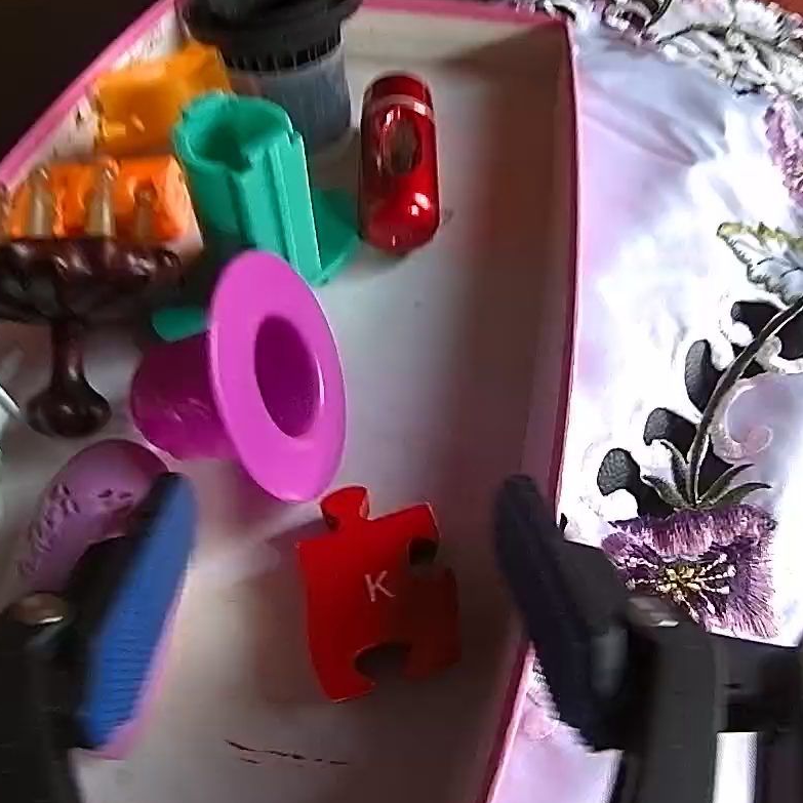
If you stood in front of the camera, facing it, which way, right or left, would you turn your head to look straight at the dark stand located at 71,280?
Right.

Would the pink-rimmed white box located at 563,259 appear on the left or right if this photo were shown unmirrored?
Right.

